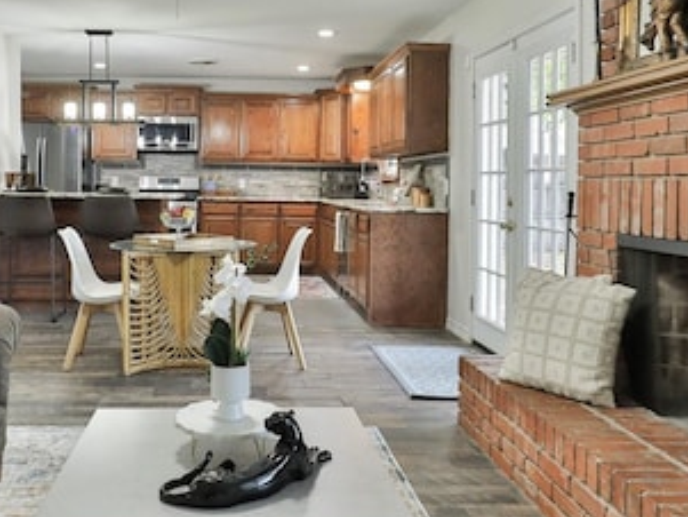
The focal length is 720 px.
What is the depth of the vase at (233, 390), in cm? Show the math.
Edges: (230, 366), (230, 422)
True span ≈ 14.7 cm
Span in the image = 422 - 366 = 56 px
Depth = focal length * true span / span in the image = 720 * 14.7 / 56 = 189.0 cm
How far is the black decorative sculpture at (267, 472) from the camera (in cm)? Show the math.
Edges: (161, 502), (298, 421)
True span ≈ 35.0 cm
Span in the image = sqrt((298 - 161)^2 + (502 - 421)^2) = 159 px
Depth = focal length * true span / span in the image = 720 * 35.0 / 159 = 158.5 cm
